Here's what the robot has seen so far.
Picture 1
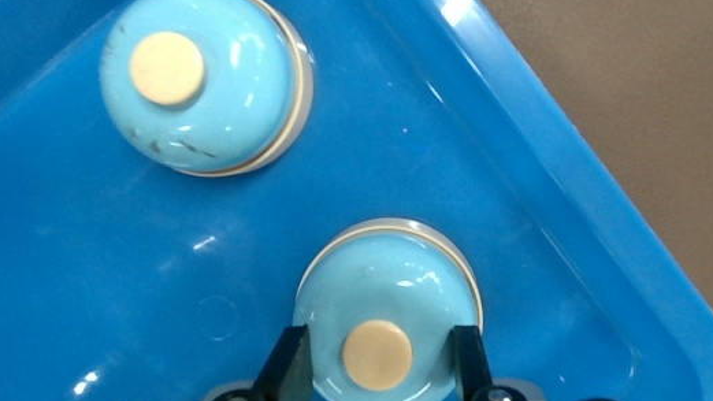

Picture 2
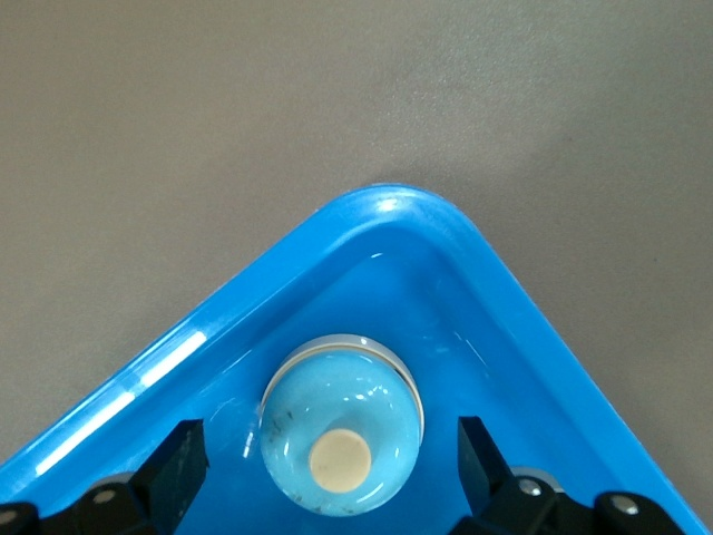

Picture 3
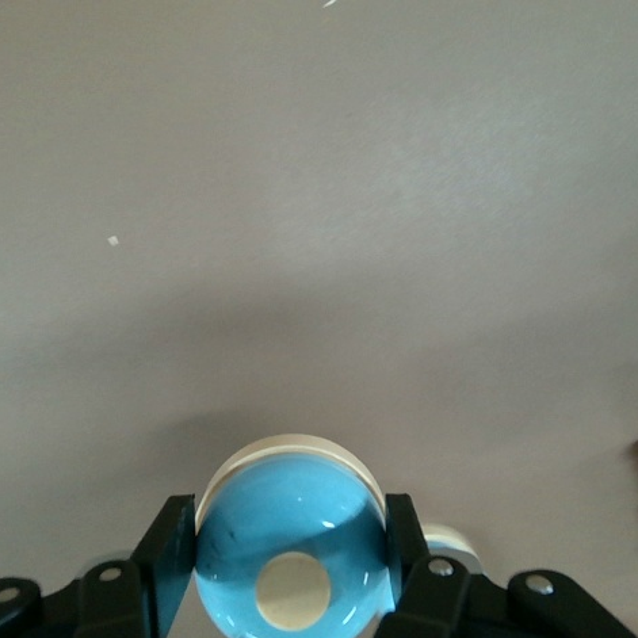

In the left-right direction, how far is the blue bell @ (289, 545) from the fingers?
0.2cm right

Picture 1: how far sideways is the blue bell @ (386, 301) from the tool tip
0.3cm right

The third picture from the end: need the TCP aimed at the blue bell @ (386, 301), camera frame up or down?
up

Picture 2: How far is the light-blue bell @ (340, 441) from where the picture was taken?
13.5cm

